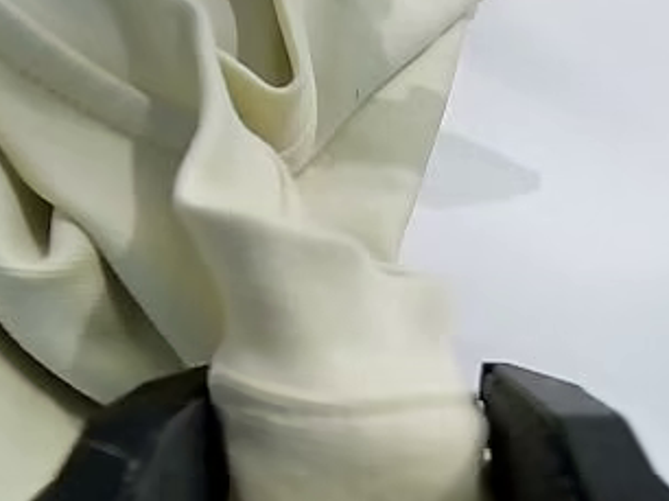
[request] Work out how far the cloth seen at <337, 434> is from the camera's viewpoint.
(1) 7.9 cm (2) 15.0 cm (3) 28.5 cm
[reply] 1
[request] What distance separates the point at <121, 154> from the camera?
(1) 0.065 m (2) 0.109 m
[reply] 2
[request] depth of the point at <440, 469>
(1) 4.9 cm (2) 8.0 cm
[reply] 2
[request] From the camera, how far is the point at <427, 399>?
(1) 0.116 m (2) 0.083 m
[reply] 2
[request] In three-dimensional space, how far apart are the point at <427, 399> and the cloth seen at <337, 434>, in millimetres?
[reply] 13 mm.
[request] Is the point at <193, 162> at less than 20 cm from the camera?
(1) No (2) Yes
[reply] 2
